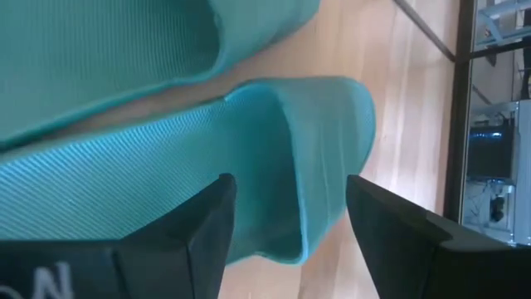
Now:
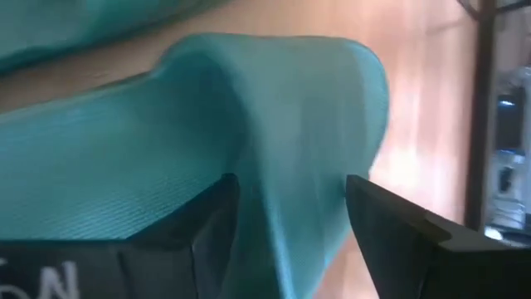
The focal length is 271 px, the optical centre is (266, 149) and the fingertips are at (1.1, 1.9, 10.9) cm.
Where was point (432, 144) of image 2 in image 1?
[413, 163]
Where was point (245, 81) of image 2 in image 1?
[287, 108]
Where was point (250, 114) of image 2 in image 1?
[290, 130]
